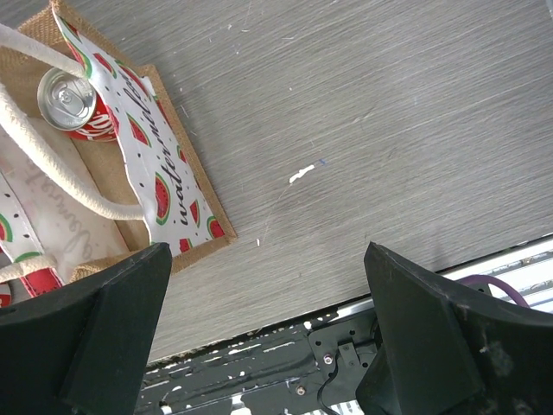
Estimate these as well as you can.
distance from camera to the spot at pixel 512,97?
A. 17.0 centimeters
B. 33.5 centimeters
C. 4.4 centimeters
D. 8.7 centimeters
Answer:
B
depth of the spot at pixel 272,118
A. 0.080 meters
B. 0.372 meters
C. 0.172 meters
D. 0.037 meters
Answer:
B
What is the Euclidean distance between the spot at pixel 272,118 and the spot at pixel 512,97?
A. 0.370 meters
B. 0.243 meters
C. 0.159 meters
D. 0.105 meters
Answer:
B
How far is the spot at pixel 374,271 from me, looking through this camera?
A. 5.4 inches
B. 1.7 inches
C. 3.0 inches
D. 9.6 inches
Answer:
A
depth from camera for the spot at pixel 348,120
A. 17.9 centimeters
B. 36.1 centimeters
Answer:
B
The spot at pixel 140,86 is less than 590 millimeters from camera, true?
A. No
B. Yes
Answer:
B
